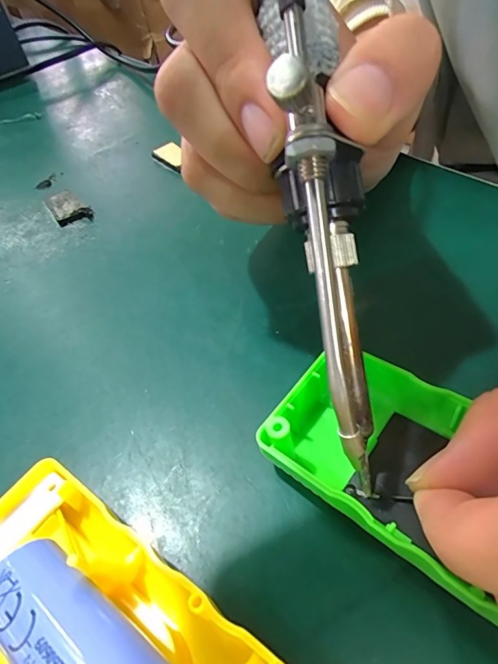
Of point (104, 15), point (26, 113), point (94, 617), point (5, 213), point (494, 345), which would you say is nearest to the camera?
point (94, 617)

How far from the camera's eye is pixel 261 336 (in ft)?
0.500

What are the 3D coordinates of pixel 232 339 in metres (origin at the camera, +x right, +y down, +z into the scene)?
(-0.006, 0.003, 0.153)

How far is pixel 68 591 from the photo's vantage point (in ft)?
0.258

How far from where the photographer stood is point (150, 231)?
205mm

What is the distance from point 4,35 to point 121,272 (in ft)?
1.165

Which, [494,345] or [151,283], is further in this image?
[151,283]

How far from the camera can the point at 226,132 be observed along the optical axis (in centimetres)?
10.0

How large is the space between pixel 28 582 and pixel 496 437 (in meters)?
0.099

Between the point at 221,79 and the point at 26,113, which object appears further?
the point at 26,113

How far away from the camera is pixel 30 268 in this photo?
0.642 ft

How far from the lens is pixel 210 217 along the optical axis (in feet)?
0.672

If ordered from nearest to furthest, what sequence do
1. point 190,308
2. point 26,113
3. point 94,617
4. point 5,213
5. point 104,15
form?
point 94,617 → point 190,308 → point 5,213 → point 26,113 → point 104,15

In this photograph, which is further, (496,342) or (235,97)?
(496,342)

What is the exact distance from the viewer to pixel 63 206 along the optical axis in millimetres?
222

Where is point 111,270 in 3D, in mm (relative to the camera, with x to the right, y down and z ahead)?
(-64, -29, 188)

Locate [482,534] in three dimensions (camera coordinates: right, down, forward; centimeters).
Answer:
(3.8, 3.3, 6.6)

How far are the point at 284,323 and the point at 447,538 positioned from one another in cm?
9.4

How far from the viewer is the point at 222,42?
89mm

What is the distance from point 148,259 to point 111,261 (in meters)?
0.019

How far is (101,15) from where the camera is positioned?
74.5 centimetres

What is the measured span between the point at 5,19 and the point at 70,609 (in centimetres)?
48.4

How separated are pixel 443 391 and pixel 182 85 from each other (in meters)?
0.102
